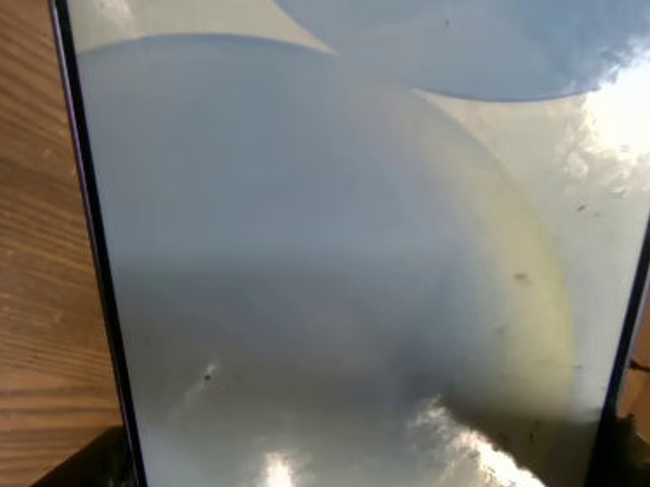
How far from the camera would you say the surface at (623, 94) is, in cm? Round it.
7 cm
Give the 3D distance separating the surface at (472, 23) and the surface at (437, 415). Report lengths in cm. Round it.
6 cm
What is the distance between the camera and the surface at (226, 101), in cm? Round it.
7 cm
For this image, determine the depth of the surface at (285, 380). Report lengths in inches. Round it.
3 in
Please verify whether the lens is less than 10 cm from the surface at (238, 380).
yes
